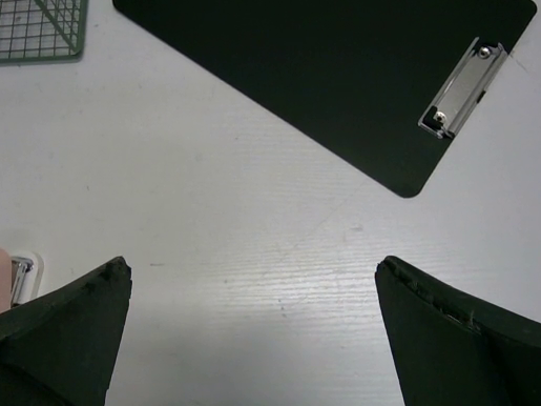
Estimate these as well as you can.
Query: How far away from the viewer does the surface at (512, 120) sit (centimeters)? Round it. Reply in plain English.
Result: That's 33 centimetres.
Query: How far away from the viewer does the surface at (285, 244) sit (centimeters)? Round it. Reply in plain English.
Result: That's 30 centimetres.
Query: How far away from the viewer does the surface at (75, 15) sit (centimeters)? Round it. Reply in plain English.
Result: That's 34 centimetres.
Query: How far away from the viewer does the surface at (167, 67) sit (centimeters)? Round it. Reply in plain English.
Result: That's 34 centimetres.
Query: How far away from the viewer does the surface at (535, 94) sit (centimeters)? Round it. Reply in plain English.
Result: That's 34 centimetres.
